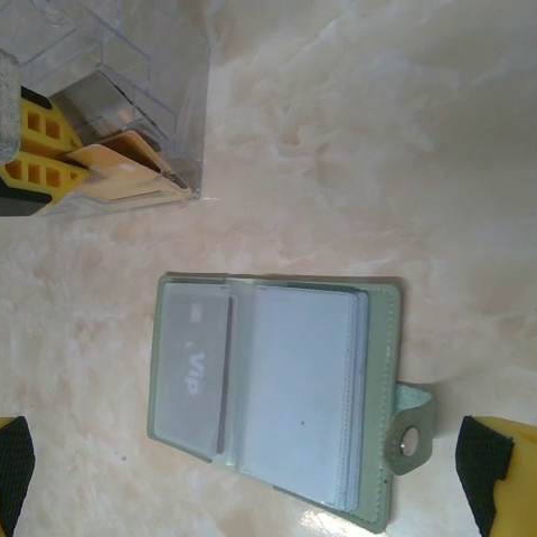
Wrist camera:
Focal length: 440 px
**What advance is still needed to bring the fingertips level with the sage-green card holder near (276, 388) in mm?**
102 mm

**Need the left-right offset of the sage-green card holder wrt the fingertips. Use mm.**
17 mm right

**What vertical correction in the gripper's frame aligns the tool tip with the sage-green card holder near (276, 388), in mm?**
74 mm down

